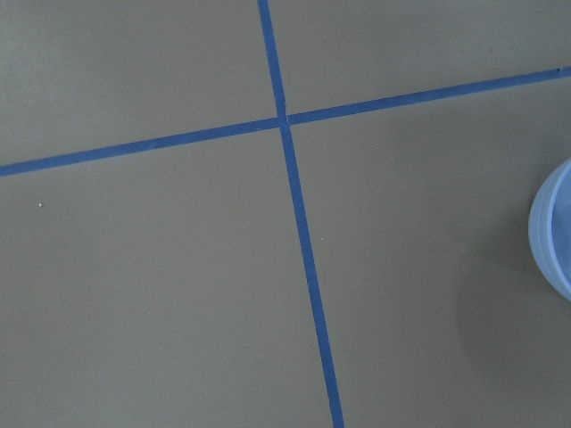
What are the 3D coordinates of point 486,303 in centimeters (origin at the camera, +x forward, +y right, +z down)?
(37.9, 18.4, 8.0)

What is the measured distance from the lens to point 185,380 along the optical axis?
37.4cm

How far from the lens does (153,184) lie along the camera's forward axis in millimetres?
383

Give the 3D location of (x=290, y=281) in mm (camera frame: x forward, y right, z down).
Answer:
(379, 4, 60)

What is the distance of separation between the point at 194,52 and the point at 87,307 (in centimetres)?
25.5

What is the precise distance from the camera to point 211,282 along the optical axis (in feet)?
1.242

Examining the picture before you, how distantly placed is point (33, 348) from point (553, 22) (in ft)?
1.877

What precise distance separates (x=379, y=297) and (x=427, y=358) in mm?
70

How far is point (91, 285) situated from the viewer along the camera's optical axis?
378 mm

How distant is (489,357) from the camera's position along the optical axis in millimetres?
376

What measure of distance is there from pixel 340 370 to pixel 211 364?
0.384 feet

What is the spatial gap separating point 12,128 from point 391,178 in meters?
0.355

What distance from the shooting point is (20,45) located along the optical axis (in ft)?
1.277

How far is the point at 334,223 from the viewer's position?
0.382 m

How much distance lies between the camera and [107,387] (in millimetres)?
373

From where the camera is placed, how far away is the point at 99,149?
384 mm

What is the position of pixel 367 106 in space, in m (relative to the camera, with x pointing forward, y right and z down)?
(0.387, 0.076, -0.102)

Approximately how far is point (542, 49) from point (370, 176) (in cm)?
20.4
